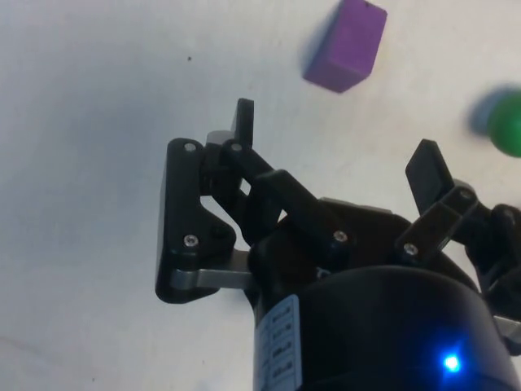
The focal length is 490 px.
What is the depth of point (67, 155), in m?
0.355
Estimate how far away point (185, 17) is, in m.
0.290
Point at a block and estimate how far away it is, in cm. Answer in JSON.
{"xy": [346, 45], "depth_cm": 28.2}
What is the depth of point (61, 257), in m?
0.425
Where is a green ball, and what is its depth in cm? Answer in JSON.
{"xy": [509, 122], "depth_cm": 31.3}
